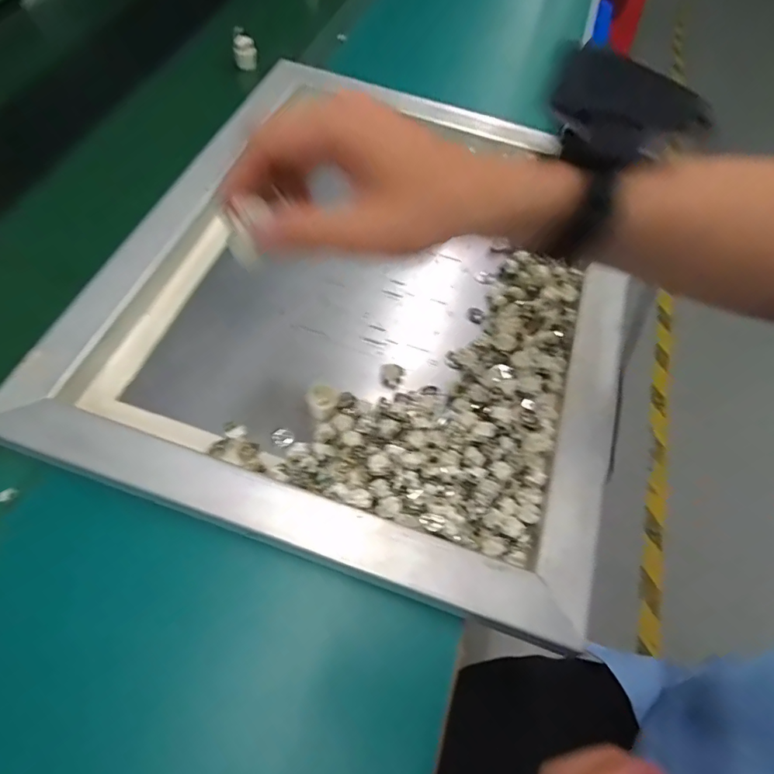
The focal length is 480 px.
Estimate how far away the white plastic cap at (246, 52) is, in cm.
58.3
